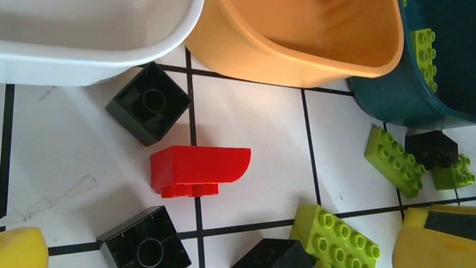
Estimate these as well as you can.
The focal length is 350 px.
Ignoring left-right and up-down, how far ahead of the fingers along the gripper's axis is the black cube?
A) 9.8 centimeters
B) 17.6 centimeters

A)

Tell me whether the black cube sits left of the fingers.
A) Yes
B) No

A)

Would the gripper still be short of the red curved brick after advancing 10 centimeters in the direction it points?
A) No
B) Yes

A)

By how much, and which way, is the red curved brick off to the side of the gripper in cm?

Left: 1.0 centimeters.

